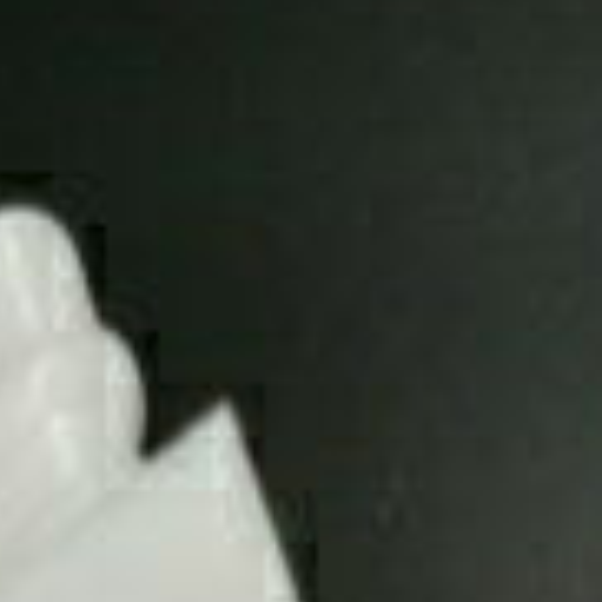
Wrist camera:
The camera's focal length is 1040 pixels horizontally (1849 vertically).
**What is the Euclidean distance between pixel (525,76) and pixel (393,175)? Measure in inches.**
About 0.8 in.

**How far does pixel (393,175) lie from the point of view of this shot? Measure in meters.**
About 0.136 m.

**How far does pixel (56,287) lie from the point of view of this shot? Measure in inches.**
About 3.8 in.

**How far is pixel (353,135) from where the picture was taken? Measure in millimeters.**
About 138 mm.

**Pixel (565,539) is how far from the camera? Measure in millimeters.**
About 117 mm.

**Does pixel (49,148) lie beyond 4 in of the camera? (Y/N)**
Y.

